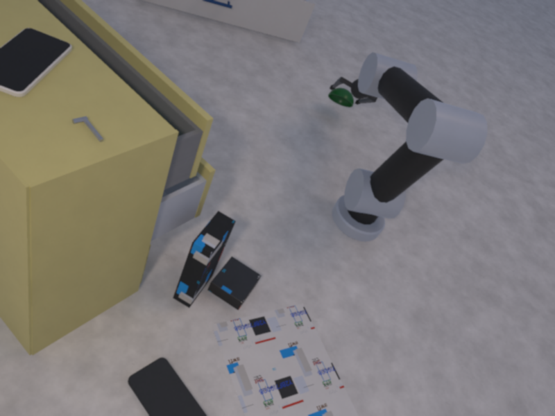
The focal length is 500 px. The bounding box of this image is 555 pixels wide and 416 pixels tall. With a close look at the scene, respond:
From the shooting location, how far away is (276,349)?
0.969 m

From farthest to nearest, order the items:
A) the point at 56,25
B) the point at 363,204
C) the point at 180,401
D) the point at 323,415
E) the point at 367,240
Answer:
the point at 367,240, the point at 363,204, the point at 323,415, the point at 180,401, the point at 56,25

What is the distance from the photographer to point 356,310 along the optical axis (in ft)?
3.607

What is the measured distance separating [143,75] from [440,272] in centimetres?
87.4

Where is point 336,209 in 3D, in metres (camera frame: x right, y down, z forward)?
(0.148, 0.003, 1.254)

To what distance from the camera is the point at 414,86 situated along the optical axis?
3.619 ft

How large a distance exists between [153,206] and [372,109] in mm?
1118

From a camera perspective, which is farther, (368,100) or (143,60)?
(368,100)

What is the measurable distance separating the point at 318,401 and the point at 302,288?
24.8cm

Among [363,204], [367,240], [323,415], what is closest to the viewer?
[323,415]

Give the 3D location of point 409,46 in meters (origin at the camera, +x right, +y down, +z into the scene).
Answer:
(0.575, -0.704, 2.181)

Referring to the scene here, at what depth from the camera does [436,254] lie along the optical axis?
1.315 m

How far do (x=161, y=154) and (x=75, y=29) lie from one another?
0.327 meters

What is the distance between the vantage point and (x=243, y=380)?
0.903 m

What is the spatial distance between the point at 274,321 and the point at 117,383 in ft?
1.054

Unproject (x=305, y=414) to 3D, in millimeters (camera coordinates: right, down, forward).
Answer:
(50, 371, 900)

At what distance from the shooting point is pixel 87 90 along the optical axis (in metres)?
0.676

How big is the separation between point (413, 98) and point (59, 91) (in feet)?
2.314

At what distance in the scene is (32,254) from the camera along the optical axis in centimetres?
62.5

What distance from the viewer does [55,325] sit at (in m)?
0.801

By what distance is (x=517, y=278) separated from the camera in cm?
136.0

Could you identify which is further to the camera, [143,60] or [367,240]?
[367,240]

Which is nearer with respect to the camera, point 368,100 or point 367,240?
point 367,240
